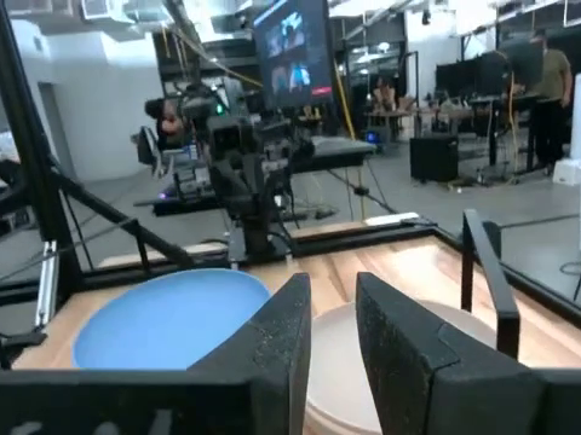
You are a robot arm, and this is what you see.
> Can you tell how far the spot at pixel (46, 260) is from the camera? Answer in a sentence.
It's about 68 cm away.
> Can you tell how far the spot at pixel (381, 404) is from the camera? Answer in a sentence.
It's about 9 cm away.
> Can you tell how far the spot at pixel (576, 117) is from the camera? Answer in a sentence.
It's about 361 cm away.
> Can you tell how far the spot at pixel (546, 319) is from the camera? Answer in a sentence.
It's about 49 cm away.
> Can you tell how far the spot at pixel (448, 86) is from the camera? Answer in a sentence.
It's about 435 cm away.
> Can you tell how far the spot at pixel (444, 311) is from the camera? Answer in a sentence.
It's about 38 cm away.
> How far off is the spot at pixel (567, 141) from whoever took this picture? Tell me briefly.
386 cm or so.
